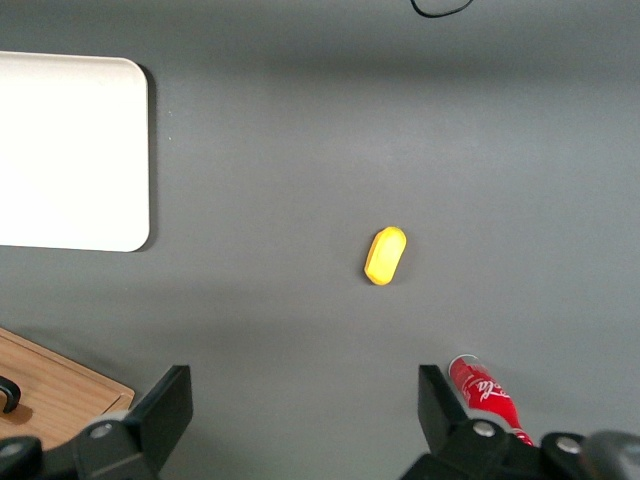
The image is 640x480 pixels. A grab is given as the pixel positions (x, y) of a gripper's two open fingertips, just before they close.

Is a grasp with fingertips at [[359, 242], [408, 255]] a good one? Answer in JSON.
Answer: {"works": true}

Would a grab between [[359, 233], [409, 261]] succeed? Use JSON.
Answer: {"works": true}

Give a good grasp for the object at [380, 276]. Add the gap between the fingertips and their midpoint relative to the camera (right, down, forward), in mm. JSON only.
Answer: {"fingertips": [[363, 245], [401, 260]], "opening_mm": 59, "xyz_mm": [82, 18, 546]}

